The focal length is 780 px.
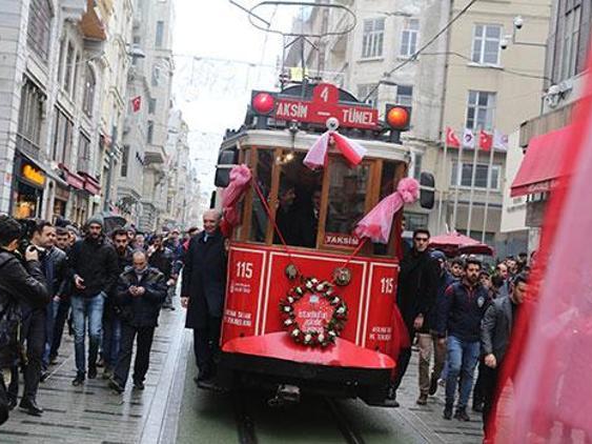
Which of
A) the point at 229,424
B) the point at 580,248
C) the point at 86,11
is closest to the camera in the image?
the point at 580,248

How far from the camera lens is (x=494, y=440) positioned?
1.66 metres

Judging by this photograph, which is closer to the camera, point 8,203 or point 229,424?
point 229,424

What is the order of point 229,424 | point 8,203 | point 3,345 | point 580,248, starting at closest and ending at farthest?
point 580,248
point 3,345
point 229,424
point 8,203

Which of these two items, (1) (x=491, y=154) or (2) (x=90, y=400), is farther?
(1) (x=491, y=154)

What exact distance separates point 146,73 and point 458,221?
34386 mm

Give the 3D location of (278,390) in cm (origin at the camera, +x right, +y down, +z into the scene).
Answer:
(-18, 166, 768)

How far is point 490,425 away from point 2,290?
160 inches

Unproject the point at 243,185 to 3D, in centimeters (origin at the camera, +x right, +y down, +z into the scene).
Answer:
(-54, -37, 796)

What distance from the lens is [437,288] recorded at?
9.51m

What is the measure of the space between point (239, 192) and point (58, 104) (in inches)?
943

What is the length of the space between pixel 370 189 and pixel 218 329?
224 cm

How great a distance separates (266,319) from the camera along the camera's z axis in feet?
25.0

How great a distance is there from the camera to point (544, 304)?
4.78 ft

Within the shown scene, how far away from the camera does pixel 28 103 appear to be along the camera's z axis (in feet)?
83.7

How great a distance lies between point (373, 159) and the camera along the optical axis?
7979mm

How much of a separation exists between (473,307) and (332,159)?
2.86 m

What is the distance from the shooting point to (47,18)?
26.8 meters

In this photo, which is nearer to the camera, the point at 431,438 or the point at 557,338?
the point at 557,338

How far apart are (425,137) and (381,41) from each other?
6.03m

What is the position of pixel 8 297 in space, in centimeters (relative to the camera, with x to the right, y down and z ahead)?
(-193, 50, 518)

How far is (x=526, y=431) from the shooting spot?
146 cm

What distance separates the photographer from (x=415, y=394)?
36.1 feet
